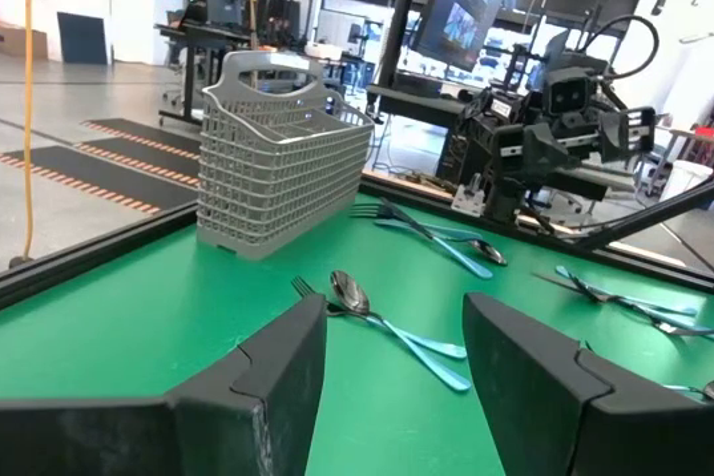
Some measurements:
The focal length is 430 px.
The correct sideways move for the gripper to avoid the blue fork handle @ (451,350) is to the left.
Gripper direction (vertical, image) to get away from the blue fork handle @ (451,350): up.
